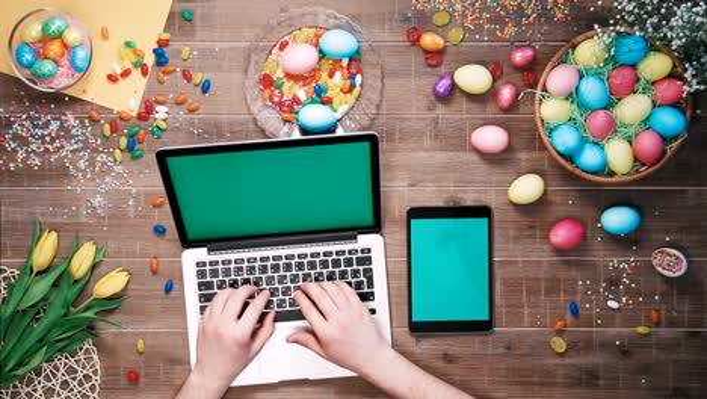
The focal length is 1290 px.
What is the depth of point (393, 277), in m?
2.06
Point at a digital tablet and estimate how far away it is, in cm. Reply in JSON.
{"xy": [450, 269], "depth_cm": 204.0}
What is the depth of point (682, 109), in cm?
197.1
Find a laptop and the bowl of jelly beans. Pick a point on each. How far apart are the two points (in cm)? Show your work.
Laptop: at (280, 233), depth: about 199.5 cm
Bowl of jelly beans: at (50, 50), depth: about 201.8 cm
Offset in the image plane: about 46.0 cm
Depth offset = 201.8 - 199.5 = 2.3 cm
Straight-line distance = sqrt(offset in the image plane^2 + depth offset^2) = sqrt(46.0^2 + 2.3^2) = 46.1 cm
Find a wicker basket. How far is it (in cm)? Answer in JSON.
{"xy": [574, 168], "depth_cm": 198.3}
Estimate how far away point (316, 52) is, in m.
1.99
